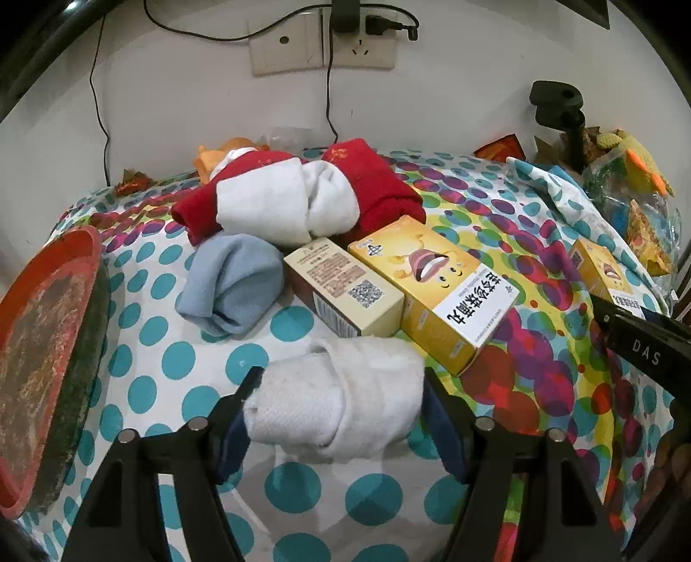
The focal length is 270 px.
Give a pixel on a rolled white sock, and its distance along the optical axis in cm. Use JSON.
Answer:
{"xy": [337, 398], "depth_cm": 8.5}

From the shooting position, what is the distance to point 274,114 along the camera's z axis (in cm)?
26.9

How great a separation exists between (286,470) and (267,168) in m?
0.155

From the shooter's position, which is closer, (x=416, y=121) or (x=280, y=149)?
(x=280, y=149)

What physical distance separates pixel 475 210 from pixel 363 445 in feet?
0.736

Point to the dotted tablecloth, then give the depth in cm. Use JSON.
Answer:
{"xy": [169, 312], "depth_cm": 15.3}

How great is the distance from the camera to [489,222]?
20.5 centimetres

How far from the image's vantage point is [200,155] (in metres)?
0.224

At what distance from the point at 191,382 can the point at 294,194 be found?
0.379ft

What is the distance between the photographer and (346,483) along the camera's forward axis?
0.308ft

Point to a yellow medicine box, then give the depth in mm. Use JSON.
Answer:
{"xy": [436, 290], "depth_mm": 120}

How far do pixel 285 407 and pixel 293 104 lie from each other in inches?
13.05

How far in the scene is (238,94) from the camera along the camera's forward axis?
0.785ft

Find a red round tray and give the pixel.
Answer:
[48,346]

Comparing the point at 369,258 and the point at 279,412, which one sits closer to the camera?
the point at 279,412

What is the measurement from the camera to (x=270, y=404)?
82 millimetres

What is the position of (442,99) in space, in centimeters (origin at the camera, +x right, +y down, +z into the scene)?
(13.2, -25.8, 25.4)

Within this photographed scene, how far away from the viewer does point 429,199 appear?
0.228 metres

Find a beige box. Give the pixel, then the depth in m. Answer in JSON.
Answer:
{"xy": [341, 290], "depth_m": 0.124}

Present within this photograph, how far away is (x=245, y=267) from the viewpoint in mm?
122

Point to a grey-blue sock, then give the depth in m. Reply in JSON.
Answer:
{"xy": [233, 281], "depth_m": 0.121}

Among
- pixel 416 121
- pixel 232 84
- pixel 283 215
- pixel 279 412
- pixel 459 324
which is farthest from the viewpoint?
pixel 416 121

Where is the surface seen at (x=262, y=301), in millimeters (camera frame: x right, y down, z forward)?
(-42, 2, 138)
